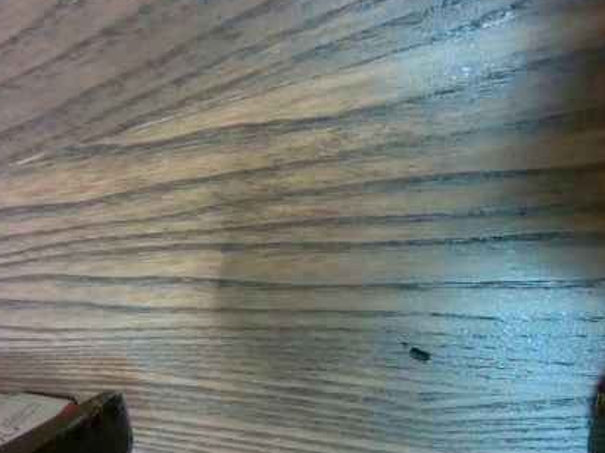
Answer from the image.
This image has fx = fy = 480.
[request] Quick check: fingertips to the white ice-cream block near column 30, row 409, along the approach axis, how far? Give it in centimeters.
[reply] That'd be 5.8 centimeters.
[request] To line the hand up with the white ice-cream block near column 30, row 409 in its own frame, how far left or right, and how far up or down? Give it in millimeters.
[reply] It's 119 millimeters to the left and 54 millimeters down.
